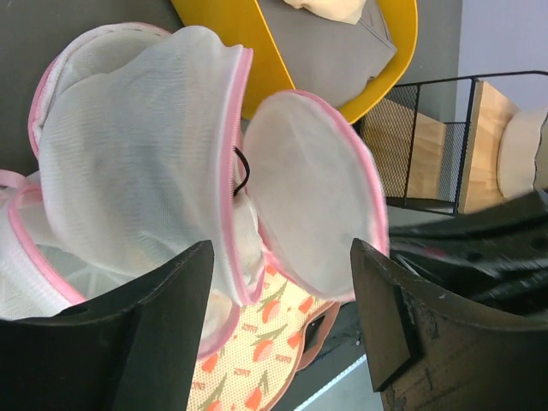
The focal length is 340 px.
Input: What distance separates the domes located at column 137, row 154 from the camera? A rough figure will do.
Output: About 0.18 meters.
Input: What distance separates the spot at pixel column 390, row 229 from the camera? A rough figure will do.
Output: About 0.23 meters.
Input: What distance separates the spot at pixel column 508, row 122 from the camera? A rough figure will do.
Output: About 0.44 meters.
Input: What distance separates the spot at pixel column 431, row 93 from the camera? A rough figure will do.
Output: About 0.64 meters.
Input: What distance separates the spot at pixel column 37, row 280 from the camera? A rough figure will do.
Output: About 0.20 meters.
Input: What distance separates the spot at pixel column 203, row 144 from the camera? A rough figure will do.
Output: About 0.16 meters.
